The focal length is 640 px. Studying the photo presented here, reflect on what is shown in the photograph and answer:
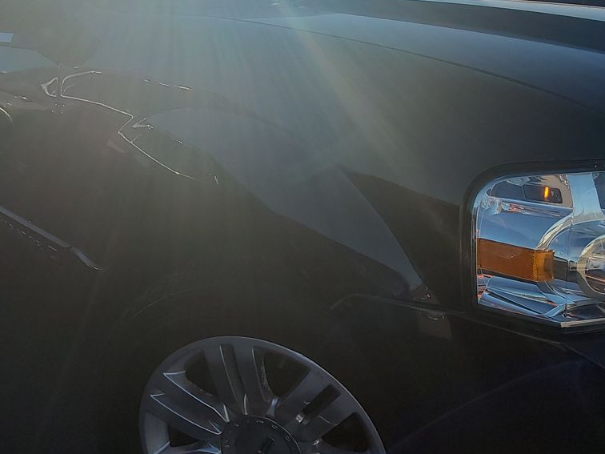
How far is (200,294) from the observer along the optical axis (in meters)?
1.52

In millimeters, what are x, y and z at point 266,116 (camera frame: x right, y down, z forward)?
(-78, -255, 1471)

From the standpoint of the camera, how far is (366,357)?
1287 millimetres

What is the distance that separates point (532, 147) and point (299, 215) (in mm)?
511

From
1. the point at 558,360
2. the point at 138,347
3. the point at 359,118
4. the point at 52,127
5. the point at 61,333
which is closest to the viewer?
the point at 558,360

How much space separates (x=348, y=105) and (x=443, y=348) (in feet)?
1.80

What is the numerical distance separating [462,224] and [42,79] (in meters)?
1.48

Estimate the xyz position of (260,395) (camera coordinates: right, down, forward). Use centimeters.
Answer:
(-9, 40, 153)

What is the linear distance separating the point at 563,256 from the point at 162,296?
3.17 feet

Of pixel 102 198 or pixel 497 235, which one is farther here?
pixel 102 198

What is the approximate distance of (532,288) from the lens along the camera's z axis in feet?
3.62

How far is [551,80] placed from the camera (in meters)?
1.22

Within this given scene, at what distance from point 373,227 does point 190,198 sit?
53 cm

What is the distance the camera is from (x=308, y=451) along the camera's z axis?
1.48 metres

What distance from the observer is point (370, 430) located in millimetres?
1328

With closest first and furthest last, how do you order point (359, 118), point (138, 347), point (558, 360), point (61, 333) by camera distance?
point (558, 360), point (359, 118), point (138, 347), point (61, 333)

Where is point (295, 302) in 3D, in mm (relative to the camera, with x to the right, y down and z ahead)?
(-9, 158, 1361)

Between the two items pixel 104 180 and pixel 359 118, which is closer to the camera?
pixel 359 118

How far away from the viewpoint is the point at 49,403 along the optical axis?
269 cm

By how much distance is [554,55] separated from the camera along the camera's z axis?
54.3 inches

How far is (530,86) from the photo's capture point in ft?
3.96

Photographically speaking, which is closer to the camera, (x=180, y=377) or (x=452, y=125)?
(x=452, y=125)

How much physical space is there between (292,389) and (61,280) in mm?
1147
